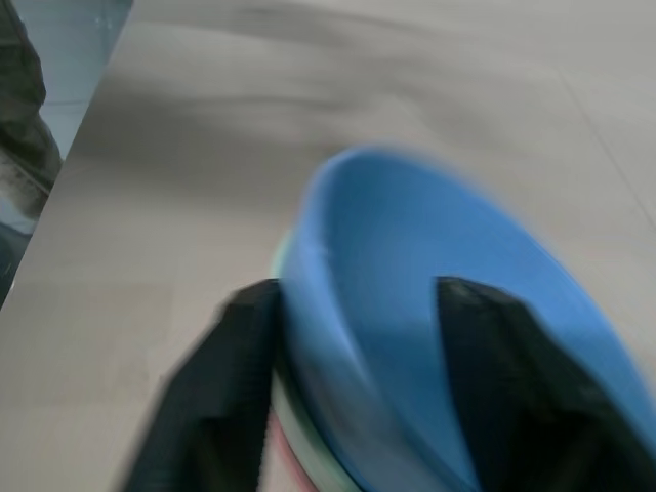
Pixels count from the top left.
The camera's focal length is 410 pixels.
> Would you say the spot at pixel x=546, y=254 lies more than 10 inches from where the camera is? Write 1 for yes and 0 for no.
0
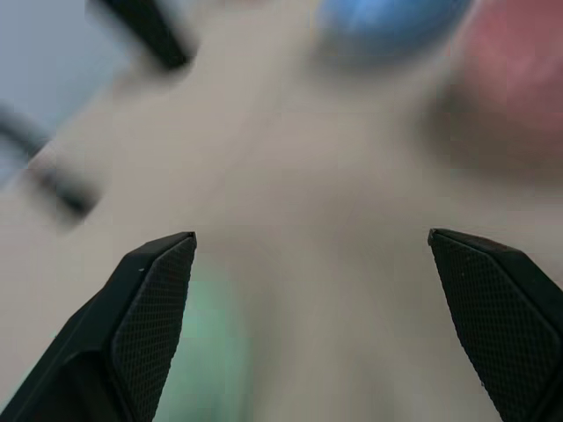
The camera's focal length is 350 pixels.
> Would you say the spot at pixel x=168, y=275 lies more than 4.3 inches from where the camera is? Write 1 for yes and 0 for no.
0
